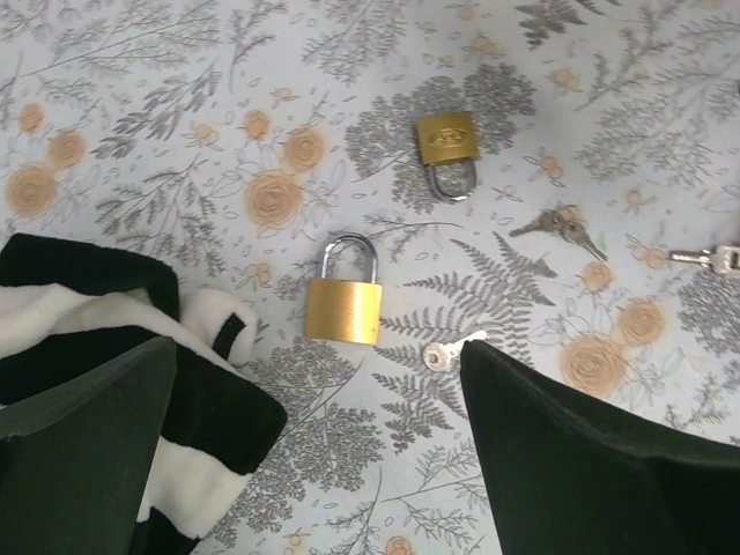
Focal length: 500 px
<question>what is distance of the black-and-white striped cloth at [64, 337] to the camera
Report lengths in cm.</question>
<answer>27.4 centimetres.</answer>
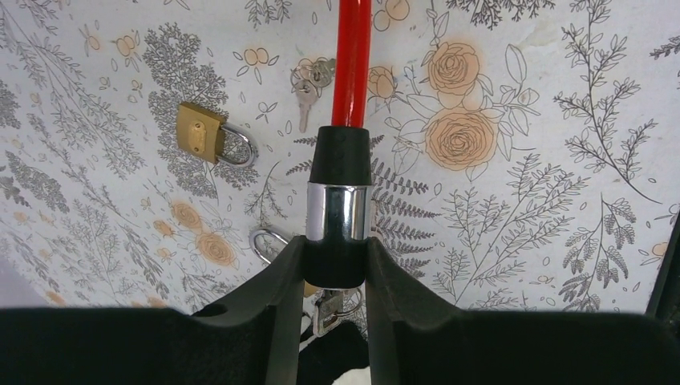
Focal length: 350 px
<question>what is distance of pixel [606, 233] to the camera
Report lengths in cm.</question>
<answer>20.7 centimetres.</answer>
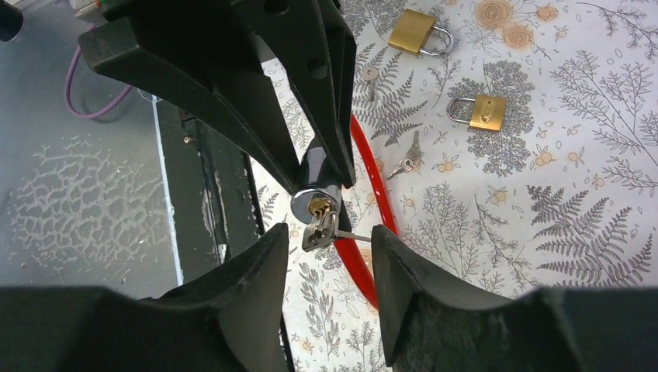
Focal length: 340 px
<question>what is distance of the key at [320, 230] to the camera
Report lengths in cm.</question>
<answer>16.3 centimetres.</answer>
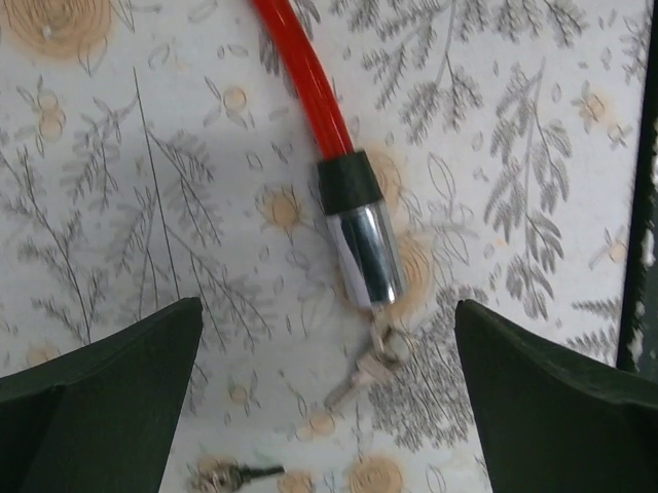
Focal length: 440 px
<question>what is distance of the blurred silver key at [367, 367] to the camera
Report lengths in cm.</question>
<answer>20.4 centimetres.</answer>
